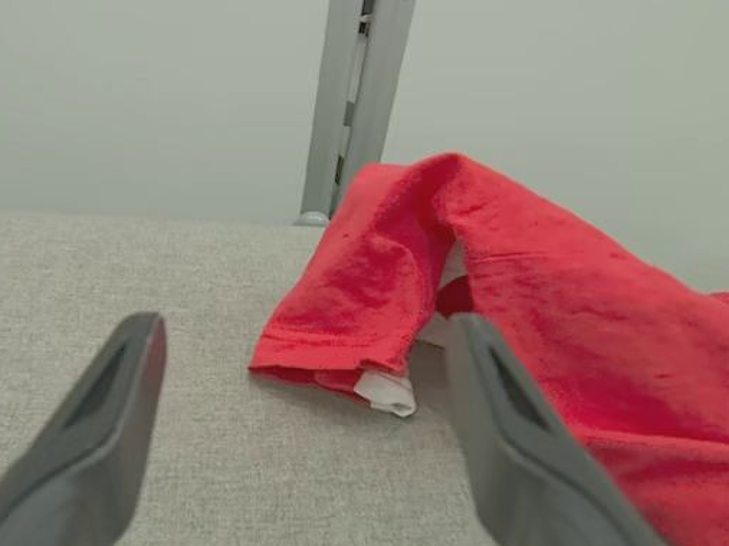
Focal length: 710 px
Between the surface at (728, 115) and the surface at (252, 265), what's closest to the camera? The surface at (252, 265).
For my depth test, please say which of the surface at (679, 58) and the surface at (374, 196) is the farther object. The surface at (679, 58).
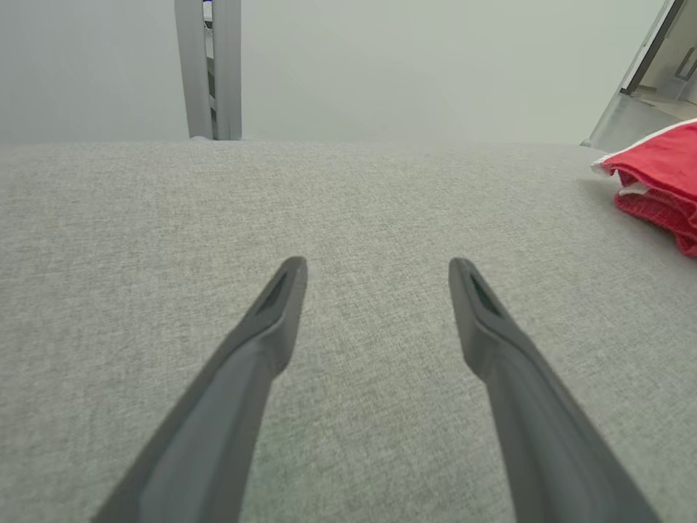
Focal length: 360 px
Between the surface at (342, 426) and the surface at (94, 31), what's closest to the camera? The surface at (342, 426).
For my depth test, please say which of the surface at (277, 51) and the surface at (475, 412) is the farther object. The surface at (277, 51).
